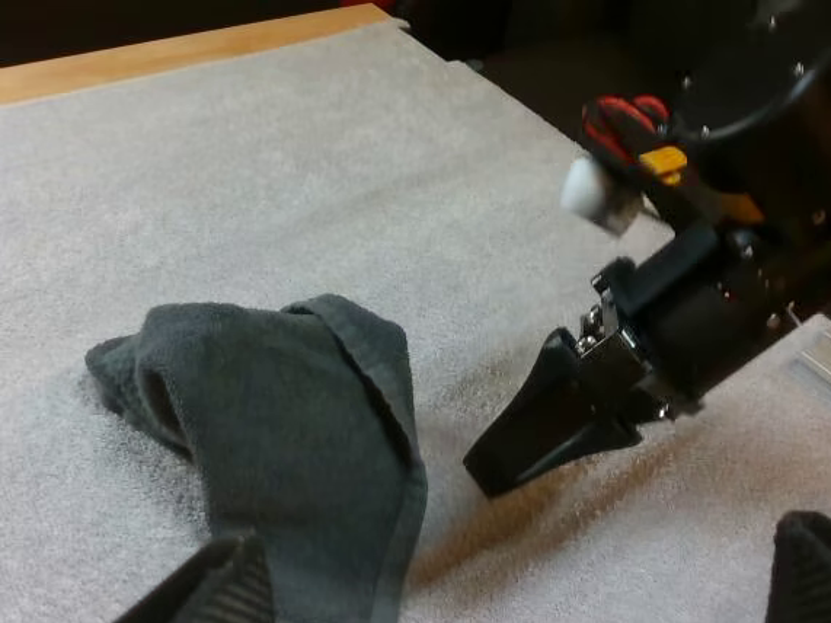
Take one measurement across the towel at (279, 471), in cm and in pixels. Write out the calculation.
True span ≈ 12.2 cm
Opposite edges: (209, 527), (408, 370)
Apparent span = √((408 − 209)² + (527 − 370)²) = 253 px
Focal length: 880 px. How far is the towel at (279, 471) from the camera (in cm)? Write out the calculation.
Distance = focal length × true span / apparent span = 880 × 12.2 / 253 = 42.4 cm
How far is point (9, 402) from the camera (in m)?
0.483
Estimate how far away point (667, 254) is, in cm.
35.4
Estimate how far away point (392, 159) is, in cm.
73.3
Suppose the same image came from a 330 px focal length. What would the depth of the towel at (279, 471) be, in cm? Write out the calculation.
Distance = focal length × true span / apparent span = 330 × 12.2 / 253 = 15.9 cm
